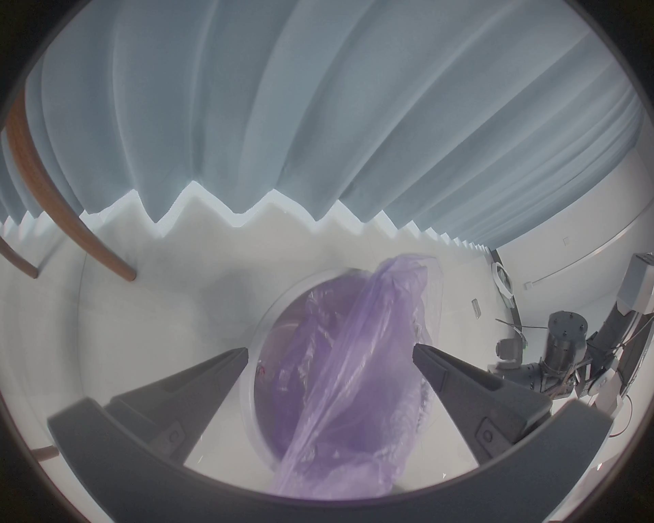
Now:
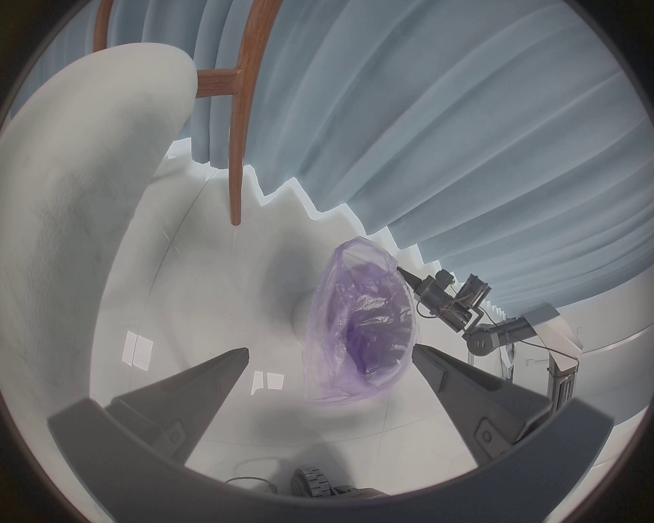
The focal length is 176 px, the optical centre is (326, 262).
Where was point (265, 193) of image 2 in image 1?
[155, 220]
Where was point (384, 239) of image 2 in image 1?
[340, 218]
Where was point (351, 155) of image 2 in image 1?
[243, 112]
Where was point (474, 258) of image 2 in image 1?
[454, 203]
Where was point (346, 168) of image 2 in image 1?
[243, 136]
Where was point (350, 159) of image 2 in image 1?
[243, 118]
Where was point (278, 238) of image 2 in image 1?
[192, 274]
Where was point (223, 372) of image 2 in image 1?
on the gripper
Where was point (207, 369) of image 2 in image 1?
on the gripper
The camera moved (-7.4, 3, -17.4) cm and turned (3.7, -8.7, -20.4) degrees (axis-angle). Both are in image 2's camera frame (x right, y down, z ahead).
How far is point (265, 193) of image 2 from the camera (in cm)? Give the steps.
Match in image 1: (155, 220)
Lens distortion: too large to triangulate
Depth by eye ~ 50.6 cm
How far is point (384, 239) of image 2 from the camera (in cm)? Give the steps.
Match in image 1: (340, 218)
Lens distortion: small
With the camera's turn undone = (340, 218) rotated by (-3.7, 8.7, 20.4) degrees = (379, 241)
Disparity in x = 379 - 384 = -5 px, too small to triangulate
Depth by eye ~ 75.3 cm
